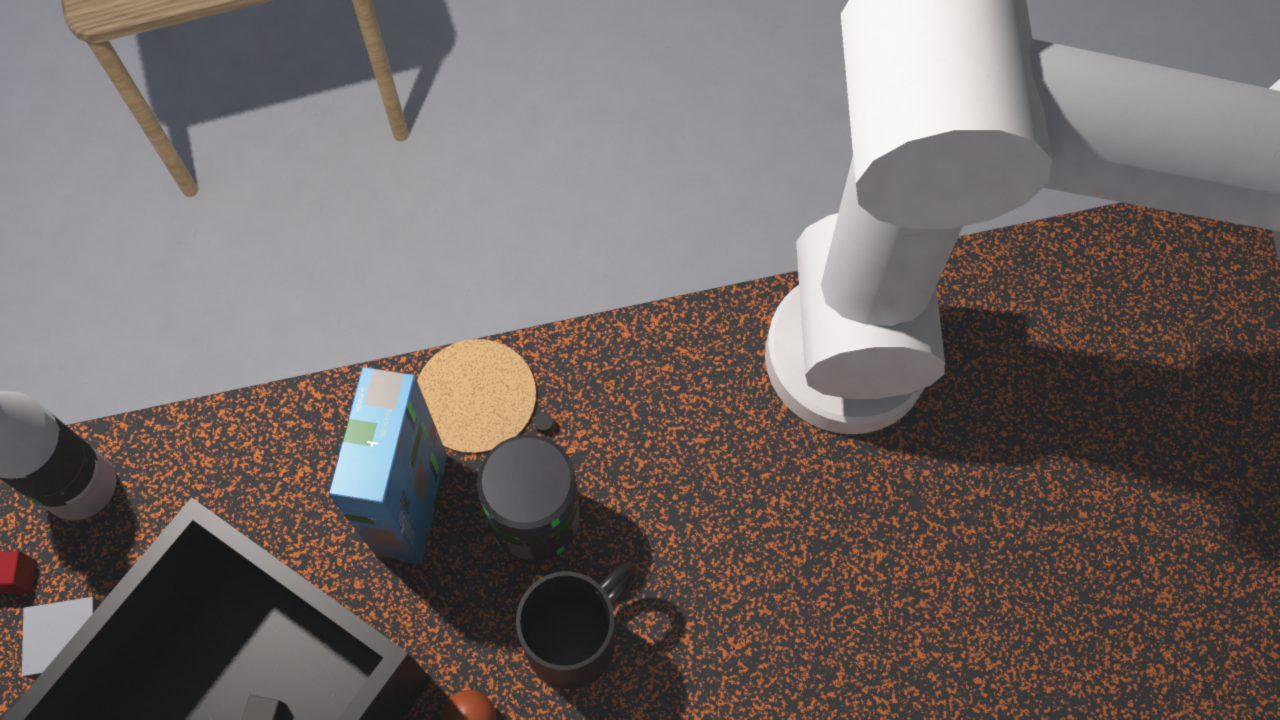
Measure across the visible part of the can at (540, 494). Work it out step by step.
Actual size ≈ 7.0 cm
Edges: (485, 513), (575, 483)
Size in the image = √((575 − 485)² + (513 − 483)²) = 95 px
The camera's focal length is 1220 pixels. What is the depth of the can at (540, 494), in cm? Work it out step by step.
Distance from the camera = focal length × actual size ÷ size in the image = 1220 × 7.0 ÷ 95 = 89.9 cm
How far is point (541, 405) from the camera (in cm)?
105.5
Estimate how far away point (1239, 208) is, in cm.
73.4
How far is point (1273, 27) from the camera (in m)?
2.33
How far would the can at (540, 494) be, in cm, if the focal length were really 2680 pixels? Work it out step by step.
Distance from the camera = focal length × actual size ÷ size in the image = 2680 × 7.0 ÷ 95 = 197.5 cm
